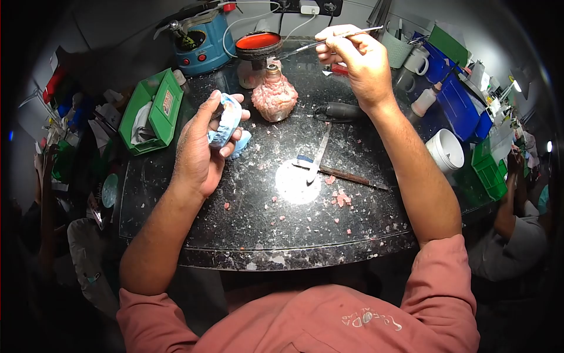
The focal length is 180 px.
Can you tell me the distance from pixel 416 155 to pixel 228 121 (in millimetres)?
240

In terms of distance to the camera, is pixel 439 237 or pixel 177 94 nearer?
pixel 439 237

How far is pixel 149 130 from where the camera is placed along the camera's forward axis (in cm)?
26.6

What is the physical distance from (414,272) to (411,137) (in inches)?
8.11

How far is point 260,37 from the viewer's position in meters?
0.238

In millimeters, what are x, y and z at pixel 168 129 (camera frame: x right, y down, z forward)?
(-243, -103, 305)

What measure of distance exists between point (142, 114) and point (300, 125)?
0.337 metres

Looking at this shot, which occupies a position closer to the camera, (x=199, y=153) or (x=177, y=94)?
(x=199, y=153)

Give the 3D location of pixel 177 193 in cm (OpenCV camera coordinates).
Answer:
(-13.3, 1.7, 19.1)

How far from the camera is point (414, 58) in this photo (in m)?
0.370

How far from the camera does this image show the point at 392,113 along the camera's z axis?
189 millimetres

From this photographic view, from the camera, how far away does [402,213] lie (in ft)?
0.906

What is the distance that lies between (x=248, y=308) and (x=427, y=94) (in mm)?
595

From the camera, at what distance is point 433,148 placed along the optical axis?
27.9 cm

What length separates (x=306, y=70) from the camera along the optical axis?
381mm

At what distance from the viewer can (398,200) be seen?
28.3cm

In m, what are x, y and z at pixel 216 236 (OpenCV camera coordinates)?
(-0.111, 0.090, 0.260)

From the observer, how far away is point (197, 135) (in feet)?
0.626

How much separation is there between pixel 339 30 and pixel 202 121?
20.7 centimetres

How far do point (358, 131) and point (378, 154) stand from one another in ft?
0.201

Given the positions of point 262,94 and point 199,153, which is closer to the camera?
point 199,153
